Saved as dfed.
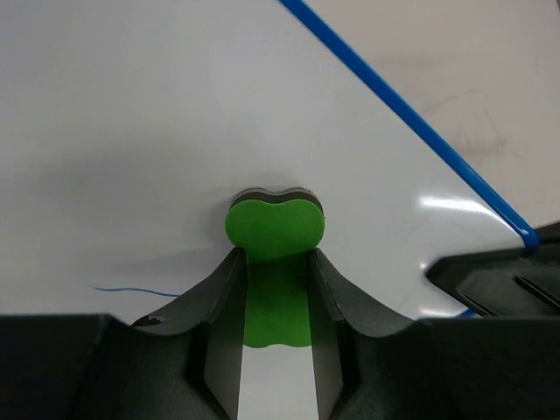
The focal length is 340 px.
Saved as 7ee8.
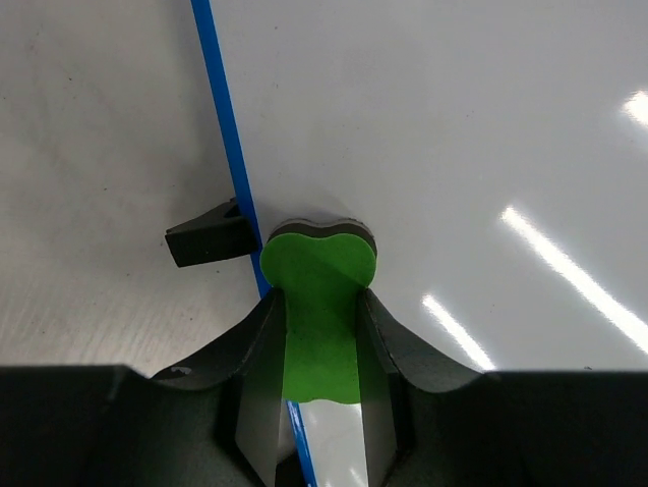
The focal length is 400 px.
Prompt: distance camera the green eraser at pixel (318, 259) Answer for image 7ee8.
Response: About 13.4 centimetres.

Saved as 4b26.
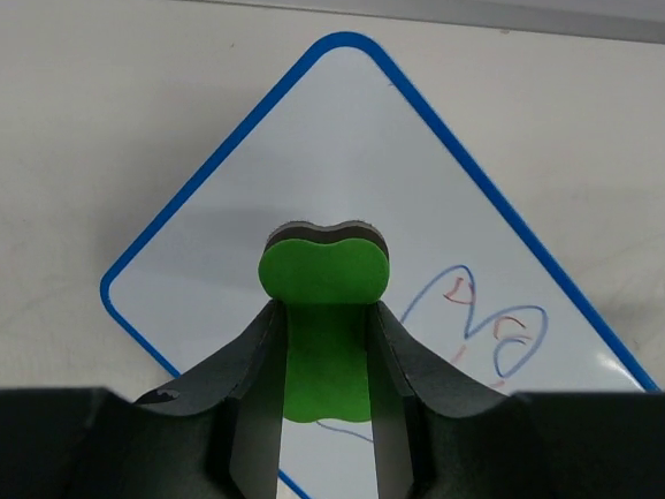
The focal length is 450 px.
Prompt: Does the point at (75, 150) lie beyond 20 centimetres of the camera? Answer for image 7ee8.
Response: No.

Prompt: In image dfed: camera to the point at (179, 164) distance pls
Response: About 13.7 centimetres.

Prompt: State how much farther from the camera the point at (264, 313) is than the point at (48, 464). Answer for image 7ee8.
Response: About 8.4 centimetres.

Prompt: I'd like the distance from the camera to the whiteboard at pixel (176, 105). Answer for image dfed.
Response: About 13.0 centimetres.

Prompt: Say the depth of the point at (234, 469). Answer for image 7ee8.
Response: About 6.7 centimetres.

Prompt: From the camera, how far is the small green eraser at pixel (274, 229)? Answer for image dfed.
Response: About 12.8 centimetres.

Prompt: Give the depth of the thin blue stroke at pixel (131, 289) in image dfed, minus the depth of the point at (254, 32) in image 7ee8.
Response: 3.9 centimetres.

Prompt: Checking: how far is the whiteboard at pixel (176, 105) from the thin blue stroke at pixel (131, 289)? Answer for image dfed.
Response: About 8.6 centimetres.

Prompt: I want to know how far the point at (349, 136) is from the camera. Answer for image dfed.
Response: About 13.4 centimetres.

